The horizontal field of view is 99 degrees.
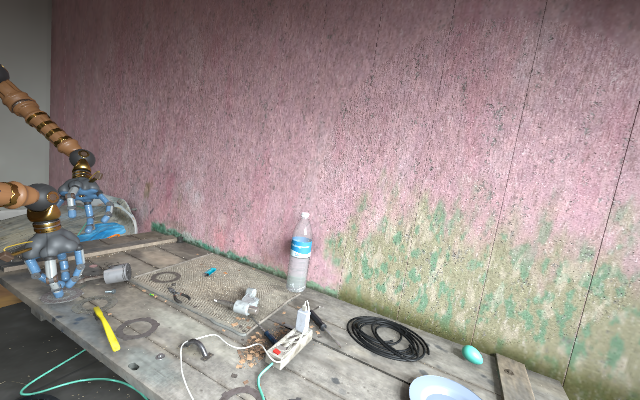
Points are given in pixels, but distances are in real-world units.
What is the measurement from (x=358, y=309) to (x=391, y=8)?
1101mm

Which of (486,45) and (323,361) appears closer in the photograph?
(323,361)

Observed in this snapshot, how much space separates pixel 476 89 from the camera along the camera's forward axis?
852 mm

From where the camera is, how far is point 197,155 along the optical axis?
1444 millimetres

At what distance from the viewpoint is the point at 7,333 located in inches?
39.28

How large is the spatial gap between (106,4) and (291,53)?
155.3 centimetres

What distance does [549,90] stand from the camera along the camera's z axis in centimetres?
77.2

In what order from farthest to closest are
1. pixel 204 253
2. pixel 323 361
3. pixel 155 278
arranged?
pixel 204 253
pixel 155 278
pixel 323 361

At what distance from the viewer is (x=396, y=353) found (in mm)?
790

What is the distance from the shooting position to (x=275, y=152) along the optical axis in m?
1.213

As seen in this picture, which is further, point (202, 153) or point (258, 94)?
point (202, 153)

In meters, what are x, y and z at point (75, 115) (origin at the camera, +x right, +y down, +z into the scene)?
(-1.818, -0.628, 2.025)

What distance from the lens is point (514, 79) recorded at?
2.647 feet

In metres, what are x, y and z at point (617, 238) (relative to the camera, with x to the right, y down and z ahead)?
(0.788, 0.102, 0.721)

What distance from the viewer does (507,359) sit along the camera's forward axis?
2.727 feet

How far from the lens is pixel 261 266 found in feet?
4.197

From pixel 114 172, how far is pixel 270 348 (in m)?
1.762

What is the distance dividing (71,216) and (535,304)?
1.519 metres

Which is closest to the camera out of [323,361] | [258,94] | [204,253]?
[323,361]

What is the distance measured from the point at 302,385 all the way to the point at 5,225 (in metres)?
2.298

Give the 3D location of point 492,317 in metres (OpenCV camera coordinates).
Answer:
(0.545, 0.371, 0.861)

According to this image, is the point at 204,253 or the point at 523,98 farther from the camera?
the point at 204,253

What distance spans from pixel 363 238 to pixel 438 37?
2.403ft
